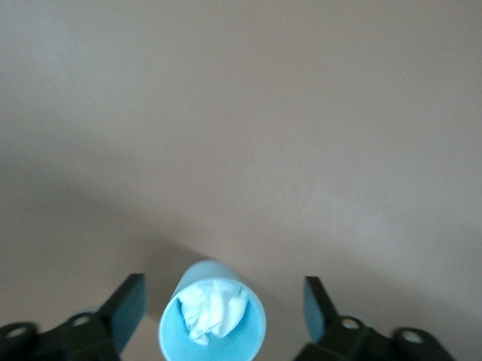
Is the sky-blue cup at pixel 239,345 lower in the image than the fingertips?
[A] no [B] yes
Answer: B
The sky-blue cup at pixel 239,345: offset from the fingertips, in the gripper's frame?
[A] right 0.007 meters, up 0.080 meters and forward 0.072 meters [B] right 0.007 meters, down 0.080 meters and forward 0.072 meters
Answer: B
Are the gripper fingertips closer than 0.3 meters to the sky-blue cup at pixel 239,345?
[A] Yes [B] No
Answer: A
